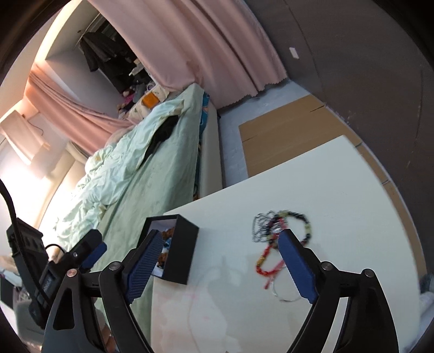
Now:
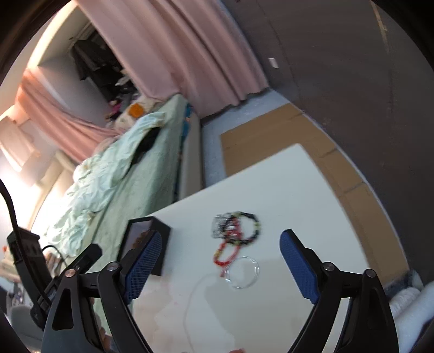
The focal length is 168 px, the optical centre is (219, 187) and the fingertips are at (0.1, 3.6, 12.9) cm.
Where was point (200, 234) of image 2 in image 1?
[235, 237]
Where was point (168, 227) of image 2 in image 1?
[195, 227]
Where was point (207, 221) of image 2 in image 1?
[244, 221]
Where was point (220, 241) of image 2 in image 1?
[264, 246]
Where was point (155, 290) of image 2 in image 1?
[179, 300]
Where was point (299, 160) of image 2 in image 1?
[346, 153]
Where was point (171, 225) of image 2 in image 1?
[198, 225]
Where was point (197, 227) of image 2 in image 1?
[230, 228]
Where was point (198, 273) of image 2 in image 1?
[234, 283]
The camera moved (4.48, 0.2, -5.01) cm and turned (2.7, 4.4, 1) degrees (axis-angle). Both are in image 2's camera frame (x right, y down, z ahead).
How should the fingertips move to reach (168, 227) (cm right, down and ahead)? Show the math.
Same point in image 1: (195, 227)
Lens distortion: too large to triangulate
Estimated depth ≈ 34.7 cm
Right of the camera ≈ -11.2 cm
Down from the camera ≈ 8.9 cm
Offset = (right, down, depth) - fingertips = (-11.2, 8.9, 34.7) - (0.1, 3.6, 12.9) = (-11.3, 5.3, 21.8) cm
If I closed now, would that point be between the fingertips? no
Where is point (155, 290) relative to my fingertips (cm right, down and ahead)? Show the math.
Same point in image 1: (179, 300)
Lens distortion: significant, but it mostly cancels in the depth
Without the rotation = (179, 300) rotated by (-2.7, -4.4, -1) degrees = (166, 315)
Parallax in y = 315 - 290 = 25 px
Pixels from centre = 315 - 187 = 128 px
Depth = (focal length × move down - pixels from centre × move ahead) / parallax = (168 × 0.2 - 128 × (-5.01)) / 25 = (33.6 - (-641.28)) / 25 = 674.88 / 25 = 27.0 cm
Right of the camera ≈ -12.8 cm
Down from the camera ≈ 20.5 cm
Offset = (right, down, depth) - fingertips = (-12.8, 20.5, 27.0) - (0.1, 3.6, 12.9) = (-12.9, 16.9, 14.1) cm
If I closed now, would that point be between the fingertips? no
